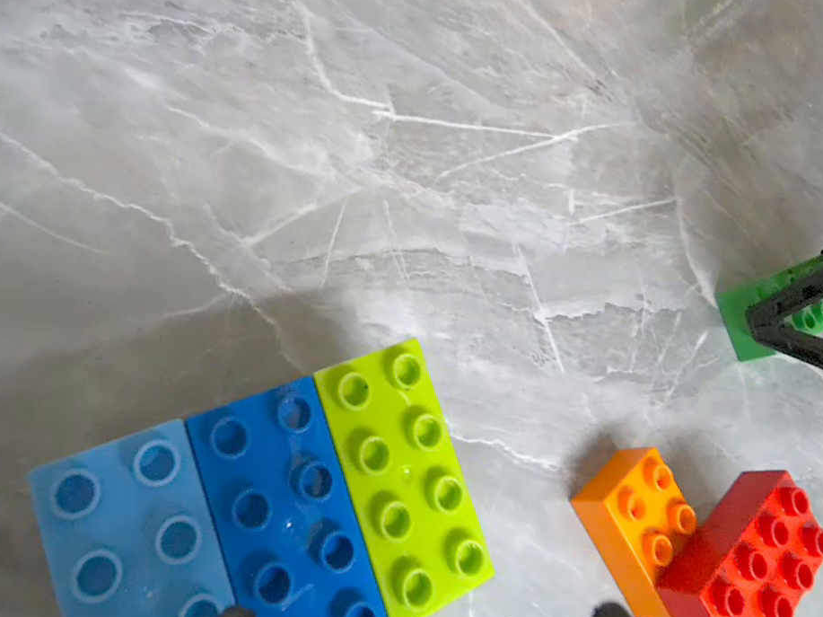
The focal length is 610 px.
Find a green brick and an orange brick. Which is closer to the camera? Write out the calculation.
Green brick: pixel (422, 533), depth ~ 15.6 cm
Orange brick: pixel (637, 517), depth ~ 21.1 cm
Depths: 15.6 < 21.1
Closer: green brick
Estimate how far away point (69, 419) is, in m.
0.16
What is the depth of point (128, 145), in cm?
18.7
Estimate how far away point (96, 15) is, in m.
0.19
